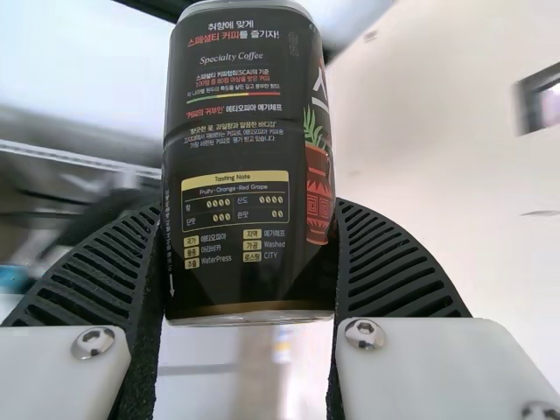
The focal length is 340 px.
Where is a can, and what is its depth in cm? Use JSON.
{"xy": [248, 219], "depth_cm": 9.5}
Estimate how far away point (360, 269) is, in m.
0.09
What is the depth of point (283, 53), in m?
0.10
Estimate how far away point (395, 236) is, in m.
0.10
